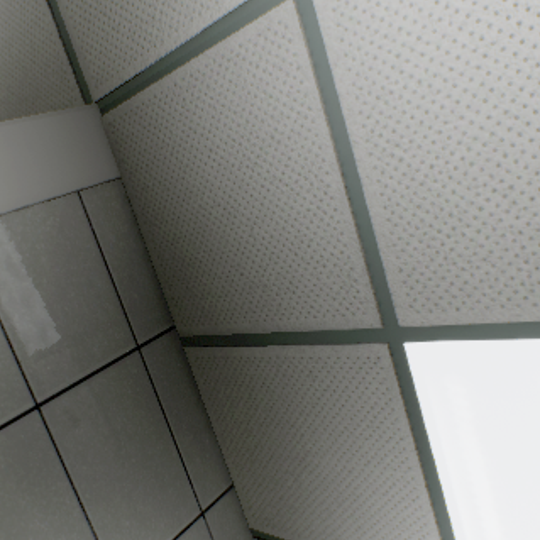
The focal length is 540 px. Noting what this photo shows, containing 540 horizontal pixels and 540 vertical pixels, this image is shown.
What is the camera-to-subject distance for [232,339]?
212 cm

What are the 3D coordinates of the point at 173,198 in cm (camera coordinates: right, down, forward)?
(-38, -26, 203)

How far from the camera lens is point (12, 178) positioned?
180cm

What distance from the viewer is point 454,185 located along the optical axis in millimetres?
1445

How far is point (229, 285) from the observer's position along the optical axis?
2.01 m

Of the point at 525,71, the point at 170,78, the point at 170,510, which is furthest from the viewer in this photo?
the point at 170,510

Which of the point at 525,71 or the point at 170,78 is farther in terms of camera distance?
the point at 170,78

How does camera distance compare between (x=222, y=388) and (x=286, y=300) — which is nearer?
(x=286, y=300)

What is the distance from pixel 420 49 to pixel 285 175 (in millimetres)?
495

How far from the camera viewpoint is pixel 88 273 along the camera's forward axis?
2.01 meters

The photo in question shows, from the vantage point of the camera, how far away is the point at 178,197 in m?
2.01

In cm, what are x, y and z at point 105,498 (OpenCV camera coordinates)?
(-64, 88, 194)

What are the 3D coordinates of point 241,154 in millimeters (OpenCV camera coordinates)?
(-109, -359, 1783)

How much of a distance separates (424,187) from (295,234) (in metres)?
0.43

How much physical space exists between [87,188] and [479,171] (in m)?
1.36

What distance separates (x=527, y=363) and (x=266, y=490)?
1.27 meters

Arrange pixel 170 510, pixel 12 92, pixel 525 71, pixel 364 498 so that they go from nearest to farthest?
pixel 525 71 < pixel 364 498 < pixel 170 510 < pixel 12 92

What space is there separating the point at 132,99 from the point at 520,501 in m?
1.80

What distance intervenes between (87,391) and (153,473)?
471 millimetres

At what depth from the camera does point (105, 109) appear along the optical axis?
82.5 inches

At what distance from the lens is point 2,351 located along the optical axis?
1.71 metres

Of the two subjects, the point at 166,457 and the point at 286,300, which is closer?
the point at 286,300

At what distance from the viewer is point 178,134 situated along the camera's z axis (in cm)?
191
